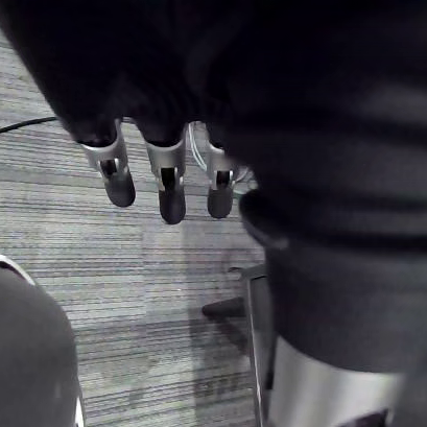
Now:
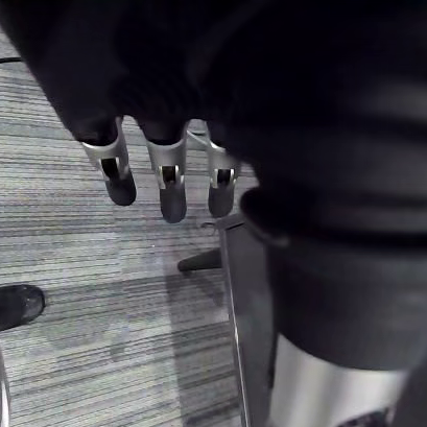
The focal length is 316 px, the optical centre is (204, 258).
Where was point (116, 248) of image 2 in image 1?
[142, 291]
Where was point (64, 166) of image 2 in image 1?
[100, 212]
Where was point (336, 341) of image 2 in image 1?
on the gripper
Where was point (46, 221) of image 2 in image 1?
[79, 263]
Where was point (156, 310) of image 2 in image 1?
[177, 355]
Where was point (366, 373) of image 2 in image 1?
on the gripper
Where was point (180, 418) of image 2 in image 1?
out of view
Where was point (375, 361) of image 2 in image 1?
on the gripper
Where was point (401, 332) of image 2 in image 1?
on the gripper
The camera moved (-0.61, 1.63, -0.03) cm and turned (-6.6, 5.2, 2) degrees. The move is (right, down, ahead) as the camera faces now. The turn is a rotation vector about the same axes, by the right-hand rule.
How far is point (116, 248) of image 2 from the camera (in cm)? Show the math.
Match in image 1: (142, 291)
Lens distortion: small
Without the rotation = (142, 291) rotated by (6.6, -5.2, -2) degrees = (113, 257)
Shift in y = 257 - 248 = 9 px, too small to triangulate
Depth ≈ 57.3 cm
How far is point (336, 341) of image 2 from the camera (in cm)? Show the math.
Match in image 1: it moves with the camera, so can't triangulate
Depth ≈ 7.1 cm
